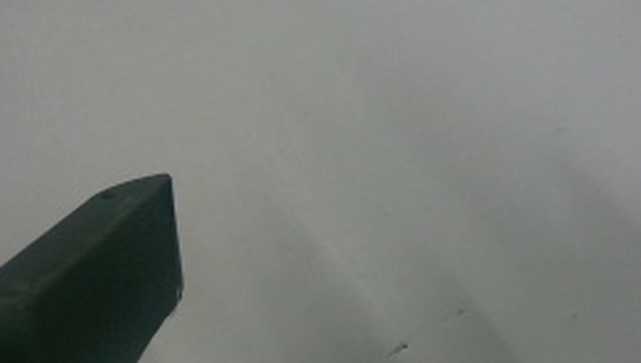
How much distance separates the camera from pixel column 3, row 241 in centimeters?

~16.3 cm

Looking at this photo, what's the depth of pixel column 141, row 138 in centimeters?

~17.4 cm

Please tell me the depth of pixel column 209, row 266 as seen from the camera. [centimeters]

~15.3 cm

How far do you reckon pixel column 610, row 60 is from pixel column 3, row 241 in centimeters?

~19.7 cm

